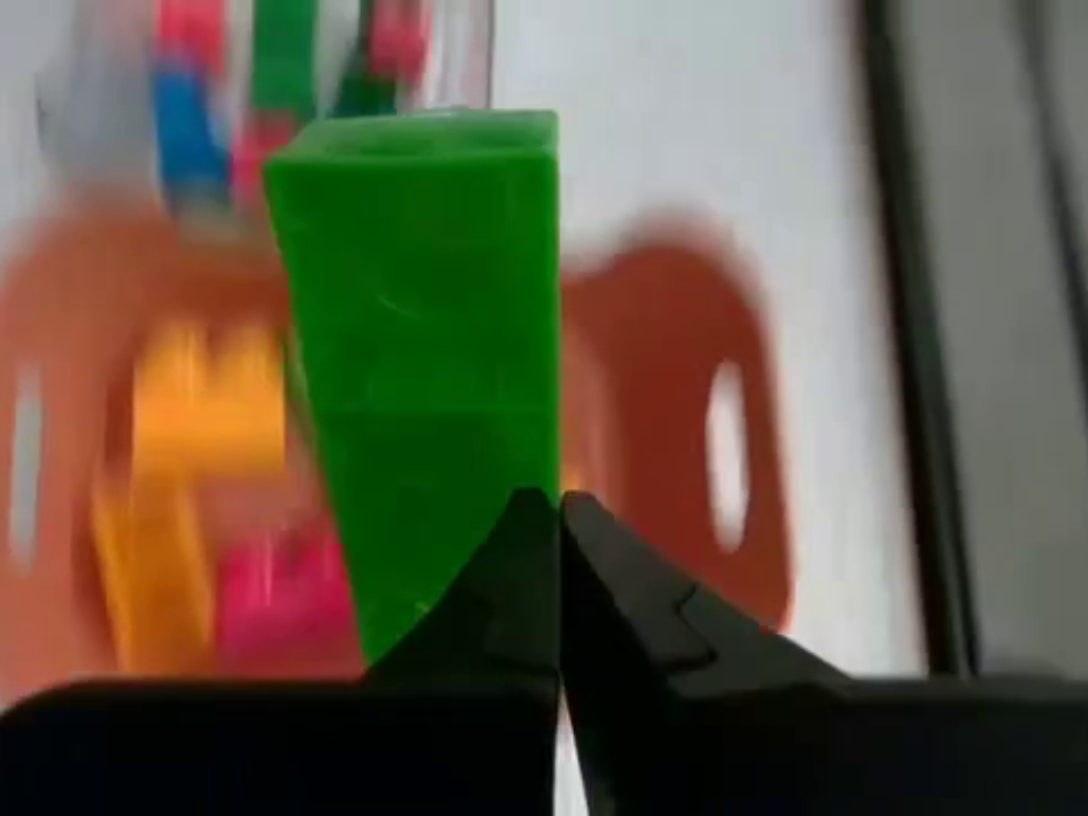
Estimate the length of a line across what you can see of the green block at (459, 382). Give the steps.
True size ≈ 3.5 cm
Edges: (309, 392), (557, 376)
Size in pixels = sqrt((557 - 309)^2 + (392 - 376)^2) = 249 px
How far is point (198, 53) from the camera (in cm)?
35.4
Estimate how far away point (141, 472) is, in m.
0.30
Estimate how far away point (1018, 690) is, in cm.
3.5
